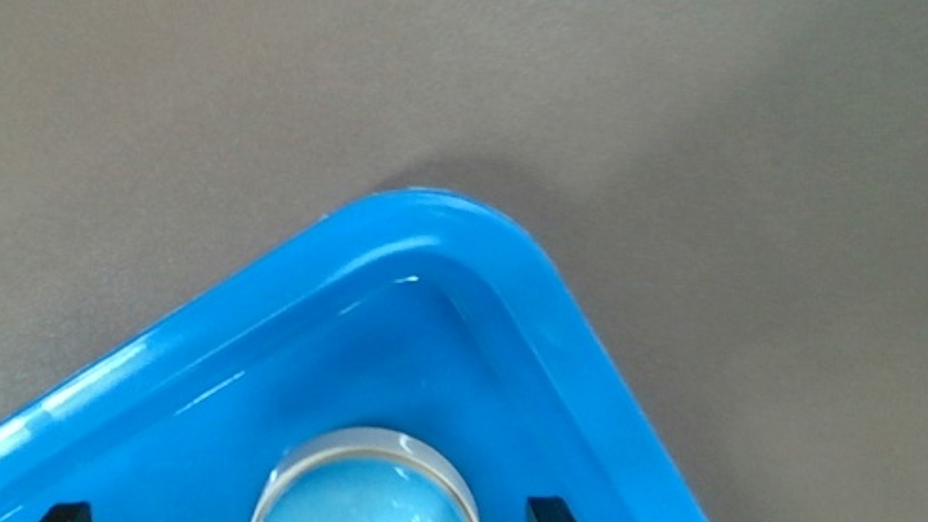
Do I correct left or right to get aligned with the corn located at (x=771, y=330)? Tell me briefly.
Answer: I don't see any corn in this image.
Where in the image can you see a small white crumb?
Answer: I don't see a small white crumb.
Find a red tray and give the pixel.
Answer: The camera can't see the red tray from here.
